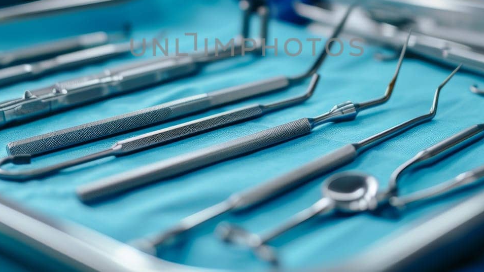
Q1. How long does the metal instrument handle at (192, 160) measure from end to end, in millimetres? No need to be exact.
A1. 98

Q2. For my lab report, what is the width of the metal instrument handle at (192, 160), in millimetres? No need to be exact.
A2. 7

